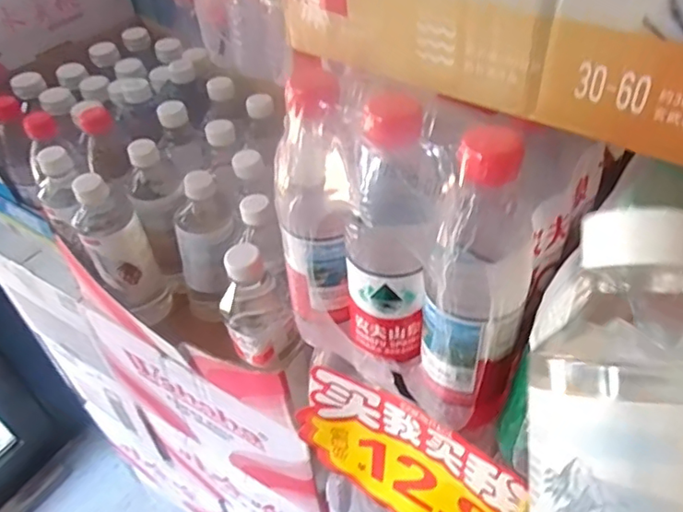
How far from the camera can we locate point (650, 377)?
13.9 cm

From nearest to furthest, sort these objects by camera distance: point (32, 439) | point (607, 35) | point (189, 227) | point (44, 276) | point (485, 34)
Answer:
1. point (607, 35)
2. point (485, 34)
3. point (189, 227)
4. point (44, 276)
5. point (32, 439)

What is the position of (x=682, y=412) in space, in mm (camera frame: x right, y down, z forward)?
(81, 37, 134)

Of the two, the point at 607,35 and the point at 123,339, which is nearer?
the point at 607,35

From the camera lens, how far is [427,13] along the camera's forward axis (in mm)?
298

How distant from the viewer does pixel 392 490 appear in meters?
0.52

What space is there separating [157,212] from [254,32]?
9.63 inches

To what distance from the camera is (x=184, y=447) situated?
89.7 cm

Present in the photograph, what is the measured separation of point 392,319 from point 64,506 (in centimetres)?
137.4

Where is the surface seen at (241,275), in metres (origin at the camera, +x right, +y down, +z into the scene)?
(-0.083, 0.017, 0.483)

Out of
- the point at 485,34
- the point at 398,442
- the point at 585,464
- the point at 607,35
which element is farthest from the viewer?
the point at 398,442

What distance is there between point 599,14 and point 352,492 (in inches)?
21.85

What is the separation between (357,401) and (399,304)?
13.3cm

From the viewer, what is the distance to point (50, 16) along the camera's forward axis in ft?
2.90

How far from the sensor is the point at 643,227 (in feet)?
0.52

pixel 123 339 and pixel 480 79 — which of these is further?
pixel 123 339

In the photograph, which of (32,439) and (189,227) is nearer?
(189,227)

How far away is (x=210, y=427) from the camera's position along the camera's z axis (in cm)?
75.9

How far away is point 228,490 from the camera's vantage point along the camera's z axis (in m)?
0.91

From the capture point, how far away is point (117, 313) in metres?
0.74

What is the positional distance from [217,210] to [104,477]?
1.11m

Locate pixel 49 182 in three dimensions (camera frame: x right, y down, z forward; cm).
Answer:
(-31.4, -7.9, 63.4)

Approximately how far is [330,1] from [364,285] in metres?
0.17
